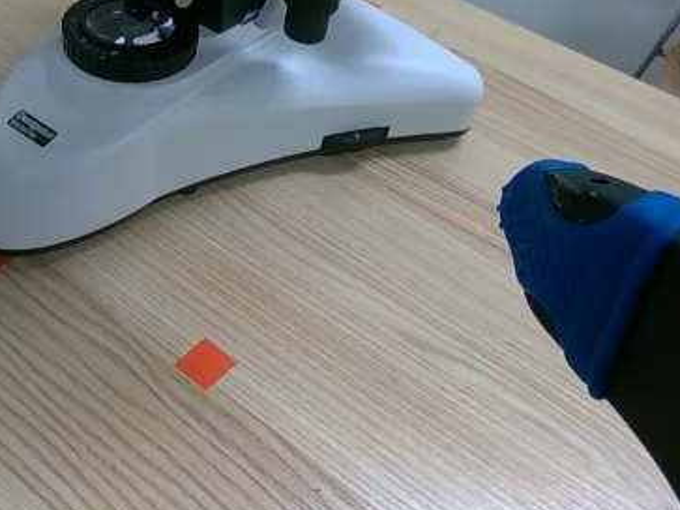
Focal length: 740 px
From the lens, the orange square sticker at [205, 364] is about 12.5 inches away.
